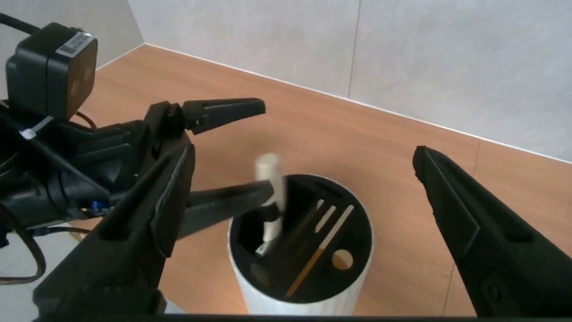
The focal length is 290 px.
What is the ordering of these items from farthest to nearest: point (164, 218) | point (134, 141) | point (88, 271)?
1. point (134, 141)
2. point (164, 218)
3. point (88, 271)

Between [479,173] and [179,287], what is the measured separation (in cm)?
56.9

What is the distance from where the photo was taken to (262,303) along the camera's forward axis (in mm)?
262

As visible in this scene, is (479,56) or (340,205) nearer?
(340,205)

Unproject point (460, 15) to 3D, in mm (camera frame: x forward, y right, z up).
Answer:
(488, 294, 242)

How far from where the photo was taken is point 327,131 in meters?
0.67

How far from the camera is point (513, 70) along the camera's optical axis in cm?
49.9

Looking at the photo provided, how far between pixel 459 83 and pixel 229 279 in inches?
21.73

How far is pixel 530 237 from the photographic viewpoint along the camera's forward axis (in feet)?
0.26

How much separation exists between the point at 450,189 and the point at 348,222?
0.644 ft

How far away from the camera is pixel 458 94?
0.58 meters

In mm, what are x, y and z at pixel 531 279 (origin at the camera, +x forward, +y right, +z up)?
(67, 57, -28)

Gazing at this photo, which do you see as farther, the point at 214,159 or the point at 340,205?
the point at 214,159

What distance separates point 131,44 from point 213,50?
324mm

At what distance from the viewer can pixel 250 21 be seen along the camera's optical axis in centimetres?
74.0

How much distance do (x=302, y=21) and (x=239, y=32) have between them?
0.696ft

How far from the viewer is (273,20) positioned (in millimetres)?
700

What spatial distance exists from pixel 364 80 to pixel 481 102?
239 mm

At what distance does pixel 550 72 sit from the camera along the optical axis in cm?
47.3

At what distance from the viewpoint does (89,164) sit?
0.21 metres

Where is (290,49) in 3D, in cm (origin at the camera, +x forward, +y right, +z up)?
(73.4, 1.4, 27.6)

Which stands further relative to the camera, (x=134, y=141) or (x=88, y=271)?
(x=134, y=141)

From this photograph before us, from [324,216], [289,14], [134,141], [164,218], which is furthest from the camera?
[289,14]
